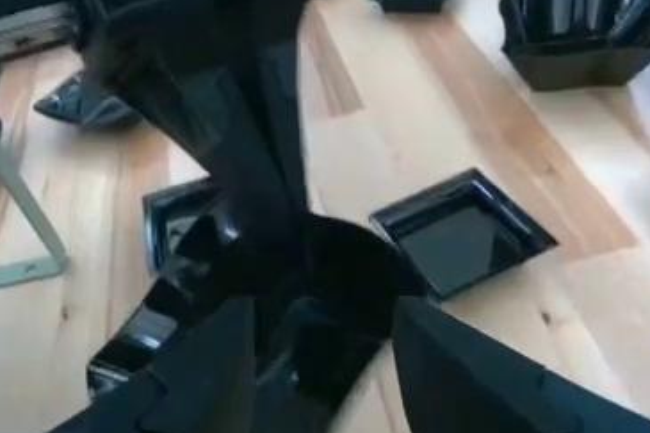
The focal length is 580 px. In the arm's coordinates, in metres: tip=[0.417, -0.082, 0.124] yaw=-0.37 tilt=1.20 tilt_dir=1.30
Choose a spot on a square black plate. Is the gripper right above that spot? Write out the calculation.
Square black plate: pixel (458, 228)
Going straight down, the gripper lands: below the picture
Error right in the picture ≈ 0.050 m
Error up in the picture ≈ 0.137 m
Picture right, in the arm's axes = (cos(yaw), sin(yaw)) = (cos(-0.37), sin(-0.37)) = (0.932, -0.362)
Picture up, in the arm's axes = (-sin(yaw), cos(yaw)) = (0.362, 0.932)
Move = error right × picture right + error up × picture up = 0.050 × (0.932, -0.362) + 0.137 × (0.362, 0.932) = (0.096, 0.110) m
Target = tip + move = (0.417, -0.082) + (0.096, 0.110) = (0.513, 0.028) m
Distance to move = √(0.096² + 0.110²) = 0.146 m
Lined up (within 0.02 m)? 0.146 ≥ 0.02, so no
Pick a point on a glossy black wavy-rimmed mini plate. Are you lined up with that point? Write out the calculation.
Glossy black wavy-rimmed mini plate: pixel (588, 27)
Going straight down, the gripper lands: below the picture
Error right in the picture ≈ 0.161 m
Error up in the picture ≈ 0.275 m
Picture right, in the arm's axes = (cos(yaw), sin(yaw)) = (cos(-0.37), sin(-0.37)) = (0.932, -0.362)
Picture up, in the arm's axes = (-sin(yaw), cos(yaw)) = (0.362, 0.932)
Move = error right × picture right + error up × picture up = 0.161 × (0.932, -0.362) + 0.275 × (0.362, 0.932) = (0.250, 0.198) m
Target = tip + move = (0.417, -0.082) + (0.250, 0.198) = (0.667, 0.116) m
Distance to move = √(0.250² + 0.198²) = 0.319 m
Lined up (within 0.02 m)? 0.319 ≥ 0.02, so no
